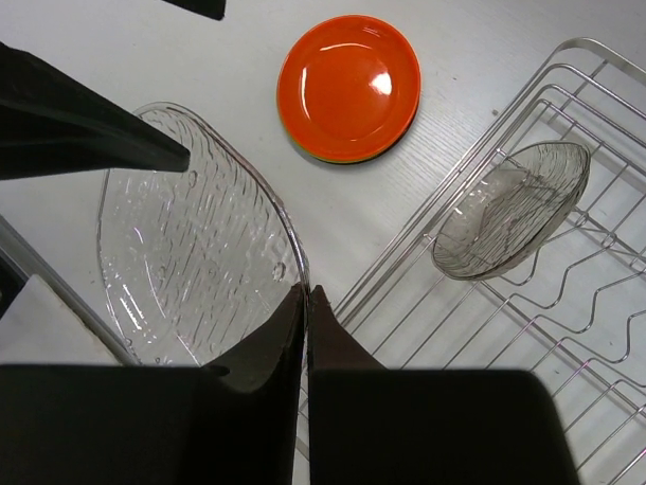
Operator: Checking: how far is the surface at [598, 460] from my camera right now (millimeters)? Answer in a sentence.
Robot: The estimated depth of the surface at [598, 460] from the camera is 397 millimeters.
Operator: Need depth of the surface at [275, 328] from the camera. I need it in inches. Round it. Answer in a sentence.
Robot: The distance between the lens and the surface at [275, 328] is 4 inches.
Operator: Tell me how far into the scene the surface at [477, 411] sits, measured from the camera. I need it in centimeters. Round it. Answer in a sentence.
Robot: Relative to the camera, the surface at [477, 411] sits at a depth of 3 centimeters.
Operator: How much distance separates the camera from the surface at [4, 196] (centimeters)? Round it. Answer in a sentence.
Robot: The surface at [4, 196] lies at roughly 56 centimeters from the camera.
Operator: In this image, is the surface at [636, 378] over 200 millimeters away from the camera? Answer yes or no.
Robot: Yes
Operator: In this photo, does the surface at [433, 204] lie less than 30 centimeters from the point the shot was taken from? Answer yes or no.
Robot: No
